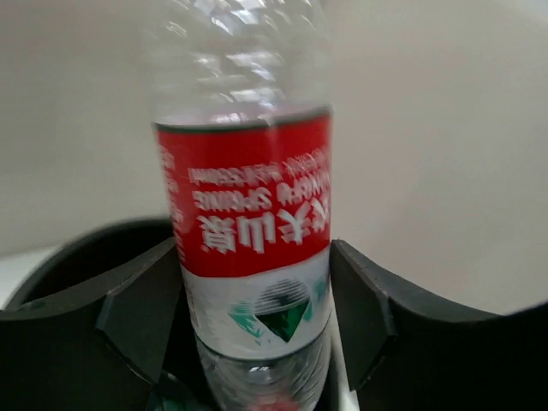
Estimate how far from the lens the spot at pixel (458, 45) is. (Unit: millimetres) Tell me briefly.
Somewhere near 405 mm.
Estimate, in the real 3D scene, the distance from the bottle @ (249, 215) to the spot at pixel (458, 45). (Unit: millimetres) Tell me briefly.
~430 mm
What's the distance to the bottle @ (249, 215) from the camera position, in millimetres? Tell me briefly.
The depth is 110 mm.
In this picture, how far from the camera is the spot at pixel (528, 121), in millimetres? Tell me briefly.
394 mm or so.
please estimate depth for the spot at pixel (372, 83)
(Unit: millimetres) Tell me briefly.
It's 481 mm away.
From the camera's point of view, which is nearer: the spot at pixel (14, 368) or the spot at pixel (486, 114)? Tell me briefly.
The spot at pixel (14, 368) is closest.
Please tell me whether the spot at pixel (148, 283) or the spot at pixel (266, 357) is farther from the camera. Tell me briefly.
The spot at pixel (266, 357) is more distant.
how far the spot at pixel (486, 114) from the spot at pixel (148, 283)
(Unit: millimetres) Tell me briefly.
454 mm or so.
